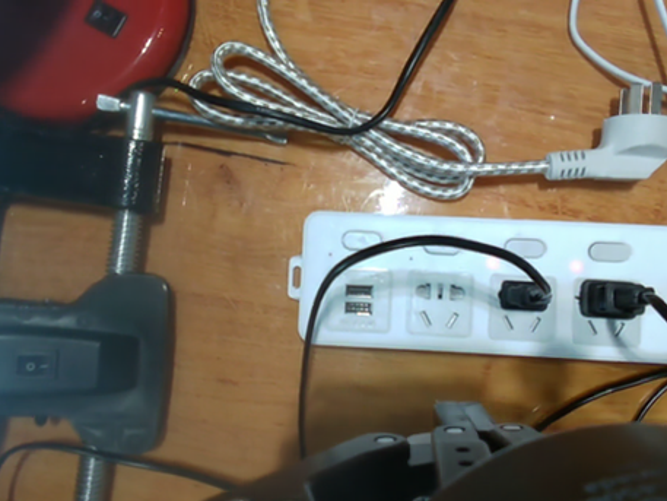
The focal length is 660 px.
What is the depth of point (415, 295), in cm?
34.2
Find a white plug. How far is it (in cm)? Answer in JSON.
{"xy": [634, 151], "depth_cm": 34.0}
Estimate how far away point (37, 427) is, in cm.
37.3
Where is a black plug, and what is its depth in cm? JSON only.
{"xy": [610, 298], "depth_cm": 32.1}
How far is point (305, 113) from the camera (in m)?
0.360
